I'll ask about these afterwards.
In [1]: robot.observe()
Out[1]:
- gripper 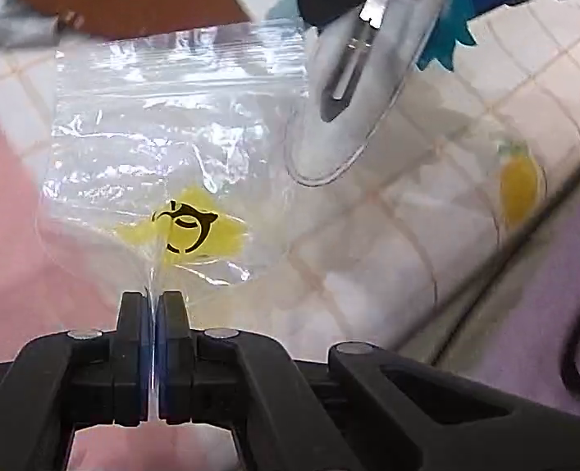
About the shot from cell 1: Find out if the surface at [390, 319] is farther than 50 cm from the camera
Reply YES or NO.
NO.

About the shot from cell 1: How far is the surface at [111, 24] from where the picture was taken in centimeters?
27.4 cm.

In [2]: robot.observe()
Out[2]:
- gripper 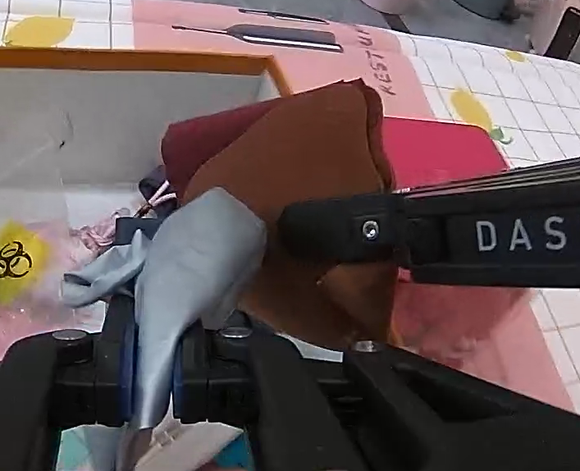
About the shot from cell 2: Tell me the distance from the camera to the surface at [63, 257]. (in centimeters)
31.8 cm.

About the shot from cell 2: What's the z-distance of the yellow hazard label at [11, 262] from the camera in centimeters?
31.1 cm.

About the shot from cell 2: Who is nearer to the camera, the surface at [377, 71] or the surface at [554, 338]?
The surface at [554, 338].

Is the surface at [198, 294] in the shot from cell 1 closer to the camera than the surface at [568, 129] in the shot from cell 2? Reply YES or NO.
YES.

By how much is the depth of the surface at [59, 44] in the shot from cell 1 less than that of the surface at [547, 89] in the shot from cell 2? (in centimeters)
44.1 cm.

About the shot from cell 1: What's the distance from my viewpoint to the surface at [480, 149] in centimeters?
29.7 cm.

